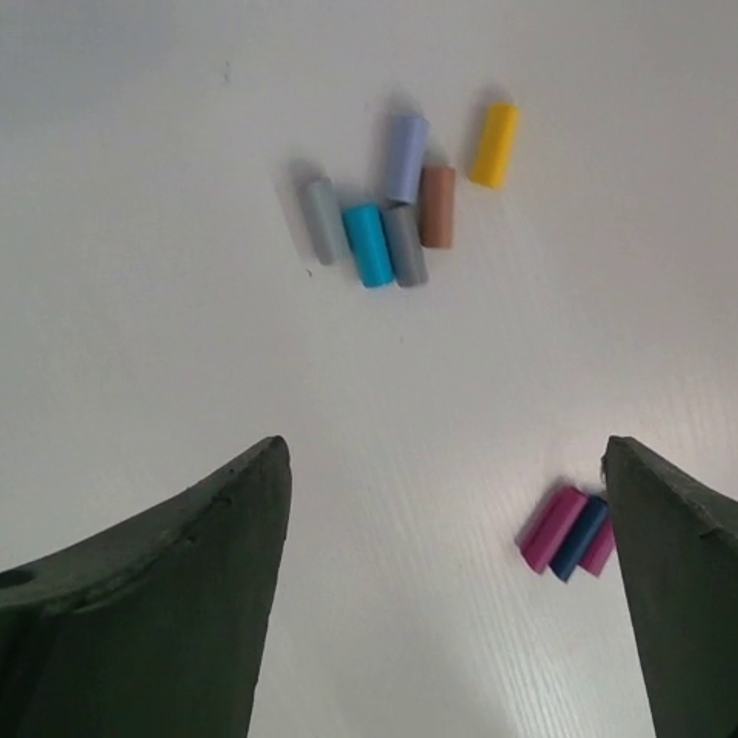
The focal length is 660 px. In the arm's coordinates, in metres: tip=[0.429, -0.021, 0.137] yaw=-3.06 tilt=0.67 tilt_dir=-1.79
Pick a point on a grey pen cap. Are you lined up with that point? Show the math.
Grey pen cap: at (402, 216)
Going straight down, the gripper lands at: (384, 345)
Offset right in the picture ≈ 0.006 m
Offset up in the picture ≈ 0.050 m
Picture right, in the arm's axes = (cos(yaw), sin(yaw)) = (cos(-3.06), sin(-3.06)) = (-0.997, -0.082)
Picture up, in the arm's axes = (-sin(yaw), cos(yaw)) = (0.082, -0.997)
Move = offset right × picture right + offset up × picture up = 0.006 × (-0.997, -0.082) + 0.050 × (0.082, -0.997) = (-0.002, -0.050) m
Goal = tip + move = (0.429, -0.021) + (-0.002, -0.050) = (0.427, -0.071) m
Length of the move = √((-0.002)² + (-0.050)²) = 0.050 m
Lined up (within 0.02 m)? 0.050 ≥ 0.02, so no
